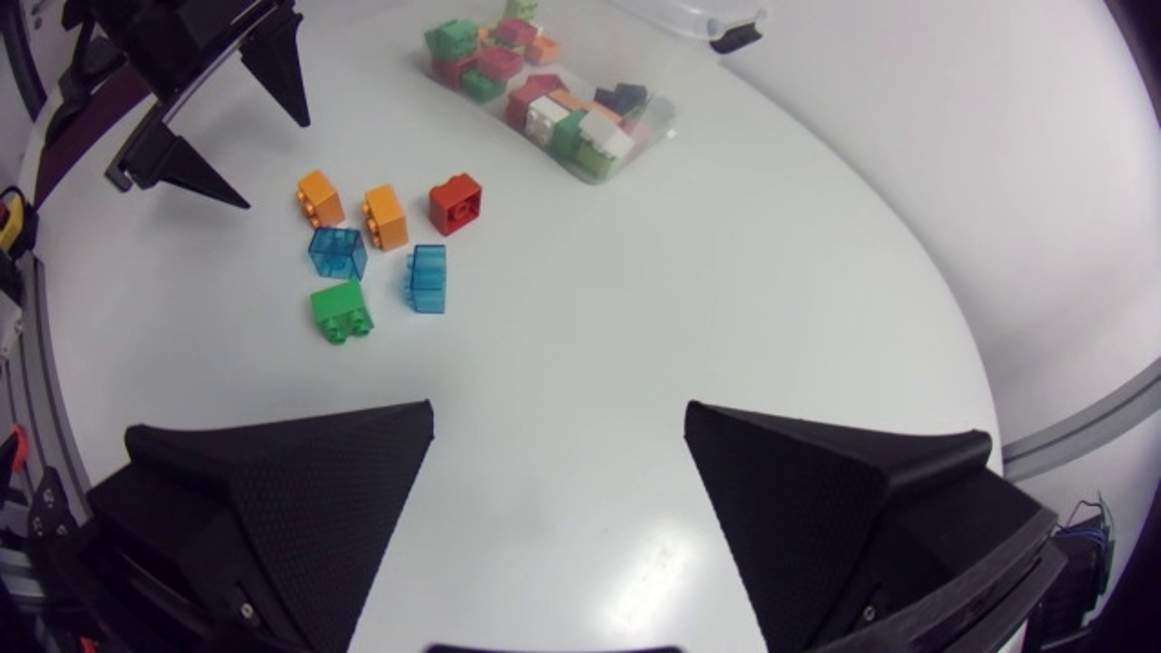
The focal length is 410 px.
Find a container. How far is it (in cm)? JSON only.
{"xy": [583, 69], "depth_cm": 24.8}
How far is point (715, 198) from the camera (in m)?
0.366
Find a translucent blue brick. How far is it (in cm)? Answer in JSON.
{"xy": [425, 283], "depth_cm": 22.8}
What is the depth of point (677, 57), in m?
0.203
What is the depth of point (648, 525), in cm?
22.3
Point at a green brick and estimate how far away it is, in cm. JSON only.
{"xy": [340, 314], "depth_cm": 20.6}
